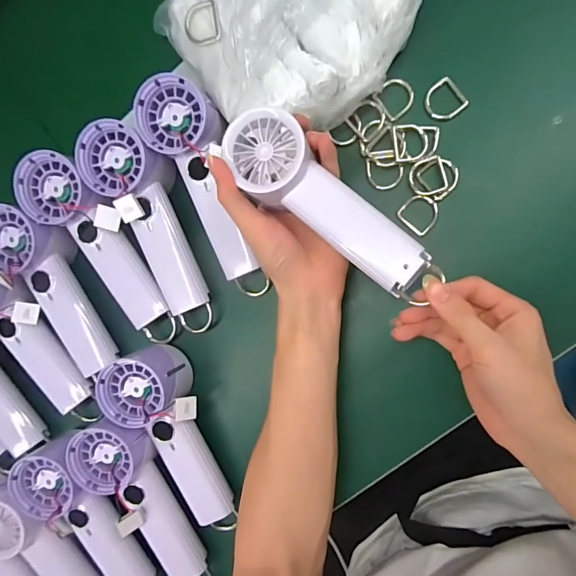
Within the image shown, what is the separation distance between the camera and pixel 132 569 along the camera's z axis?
0.40m

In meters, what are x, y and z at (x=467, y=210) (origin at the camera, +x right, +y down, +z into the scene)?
(0.186, -0.079, 0.426)

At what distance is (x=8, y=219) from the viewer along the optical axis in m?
0.42

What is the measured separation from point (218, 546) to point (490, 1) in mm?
576

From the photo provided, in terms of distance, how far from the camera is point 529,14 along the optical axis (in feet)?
1.24

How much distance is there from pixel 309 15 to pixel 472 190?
21.6 centimetres

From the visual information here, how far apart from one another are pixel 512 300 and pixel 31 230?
1.352ft

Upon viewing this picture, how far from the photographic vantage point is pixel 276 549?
1.040 feet

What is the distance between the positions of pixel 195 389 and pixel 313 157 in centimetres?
24.8

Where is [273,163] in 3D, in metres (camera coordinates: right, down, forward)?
(-0.009, -0.091, 0.323)

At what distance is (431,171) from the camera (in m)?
0.37

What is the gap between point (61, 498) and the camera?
1.273 feet

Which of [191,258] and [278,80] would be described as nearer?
[278,80]

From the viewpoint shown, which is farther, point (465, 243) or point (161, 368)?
point (465, 243)

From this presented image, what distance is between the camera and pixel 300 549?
0.32 metres

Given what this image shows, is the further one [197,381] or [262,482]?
[197,381]

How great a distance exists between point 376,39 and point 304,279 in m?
0.20

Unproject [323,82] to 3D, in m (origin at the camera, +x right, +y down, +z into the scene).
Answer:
(0.031, -0.168, 0.363)

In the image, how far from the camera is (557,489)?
0.27 m

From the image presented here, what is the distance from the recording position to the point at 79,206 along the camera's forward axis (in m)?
0.40

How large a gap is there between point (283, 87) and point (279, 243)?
0.454ft
